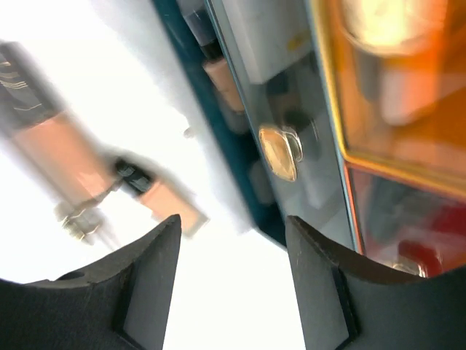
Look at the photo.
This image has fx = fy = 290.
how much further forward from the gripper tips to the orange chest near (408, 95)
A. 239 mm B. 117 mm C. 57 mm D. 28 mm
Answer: D
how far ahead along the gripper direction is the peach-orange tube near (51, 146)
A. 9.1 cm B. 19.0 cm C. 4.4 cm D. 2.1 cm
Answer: A
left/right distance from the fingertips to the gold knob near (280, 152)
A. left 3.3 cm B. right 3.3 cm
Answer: B
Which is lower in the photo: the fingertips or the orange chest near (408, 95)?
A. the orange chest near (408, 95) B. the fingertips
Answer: B
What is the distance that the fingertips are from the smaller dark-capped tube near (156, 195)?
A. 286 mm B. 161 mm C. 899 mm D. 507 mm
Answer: B
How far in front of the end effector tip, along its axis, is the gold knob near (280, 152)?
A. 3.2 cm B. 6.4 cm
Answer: B
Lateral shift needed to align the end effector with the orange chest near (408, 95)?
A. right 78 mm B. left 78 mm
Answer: A
